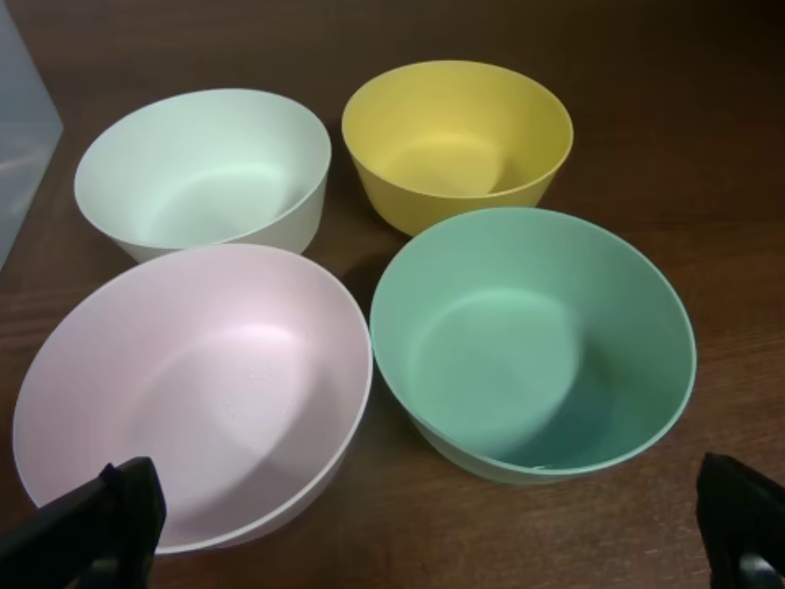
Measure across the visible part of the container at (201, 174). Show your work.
Real size ≈ 11.8 cm
Edges: (76, 180), (328, 167)
Apparent size = √((328 - 76)² + (180 - 167)²) = 252 px
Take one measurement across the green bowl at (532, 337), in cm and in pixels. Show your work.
Real size ≈ 11.8 cm
Edges: (404, 406), (663, 276)
Apparent size = √((663 - 404)² + (406 - 276)²) = 290 px
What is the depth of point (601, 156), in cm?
33.7
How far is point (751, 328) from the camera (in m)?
0.26
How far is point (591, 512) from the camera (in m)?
0.20
